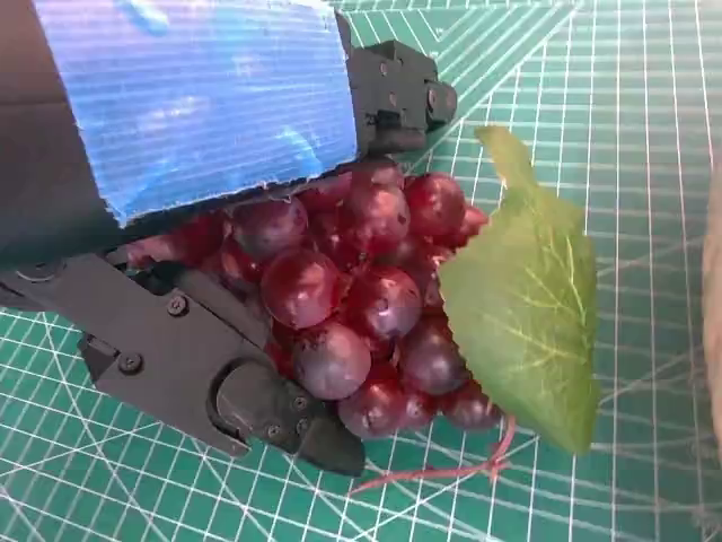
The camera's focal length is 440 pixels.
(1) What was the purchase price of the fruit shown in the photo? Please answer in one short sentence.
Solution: The price of the fruit cannot be determined from the photo.
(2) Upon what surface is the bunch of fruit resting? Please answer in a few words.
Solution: On a green gridded mat
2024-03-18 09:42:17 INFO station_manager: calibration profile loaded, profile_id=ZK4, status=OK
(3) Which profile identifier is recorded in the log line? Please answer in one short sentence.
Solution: The recorded profile identifier is ZK4.
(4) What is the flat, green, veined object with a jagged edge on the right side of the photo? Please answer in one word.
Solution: Leaf
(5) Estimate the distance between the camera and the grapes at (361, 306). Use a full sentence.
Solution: The grapes at (361, 306) are at a depth of 0.101 m.
